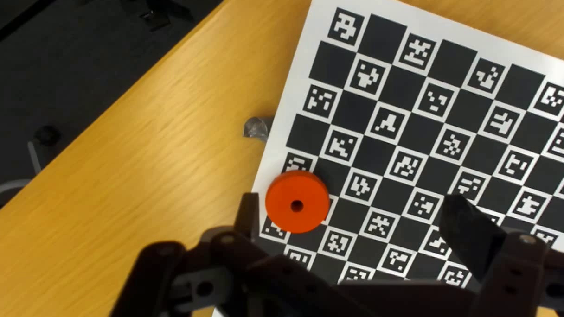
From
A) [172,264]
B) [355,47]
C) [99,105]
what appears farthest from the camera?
[99,105]

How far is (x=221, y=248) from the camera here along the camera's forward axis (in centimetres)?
11.0

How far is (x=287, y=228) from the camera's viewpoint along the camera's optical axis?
7.82 inches

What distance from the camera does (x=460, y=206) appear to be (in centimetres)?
14.1

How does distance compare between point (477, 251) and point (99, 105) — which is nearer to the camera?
point (477, 251)

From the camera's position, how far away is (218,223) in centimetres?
23.6

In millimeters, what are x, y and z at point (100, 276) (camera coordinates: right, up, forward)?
(-135, -88, 256)

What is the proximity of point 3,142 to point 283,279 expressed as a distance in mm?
1739

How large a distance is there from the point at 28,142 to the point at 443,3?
1573mm

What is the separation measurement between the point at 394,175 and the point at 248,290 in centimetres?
13.0

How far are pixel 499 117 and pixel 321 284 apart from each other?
159 mm

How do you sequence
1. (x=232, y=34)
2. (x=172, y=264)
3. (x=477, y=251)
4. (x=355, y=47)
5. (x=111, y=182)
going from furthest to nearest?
(x=111, y=182)
(x=232, y=34)
(x=355, y=47)
(x=477, y=251)
(x=172, y=264)

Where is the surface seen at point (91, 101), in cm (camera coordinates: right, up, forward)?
(-74.0, 22.2, 133.2)

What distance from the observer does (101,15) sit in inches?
48.77

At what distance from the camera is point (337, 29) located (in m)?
0.176

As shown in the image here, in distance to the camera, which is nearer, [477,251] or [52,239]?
[477,251]

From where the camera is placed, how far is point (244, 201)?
14.4 cm

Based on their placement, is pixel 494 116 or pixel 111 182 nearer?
pixel 494 116

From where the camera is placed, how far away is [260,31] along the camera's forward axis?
0.199 metres

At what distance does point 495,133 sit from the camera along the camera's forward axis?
7.45 inches

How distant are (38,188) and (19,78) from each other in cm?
141.7

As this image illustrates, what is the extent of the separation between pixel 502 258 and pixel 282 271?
0.063m

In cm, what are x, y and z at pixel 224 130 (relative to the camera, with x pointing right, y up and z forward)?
(-3.7, 1.8, 21.7)
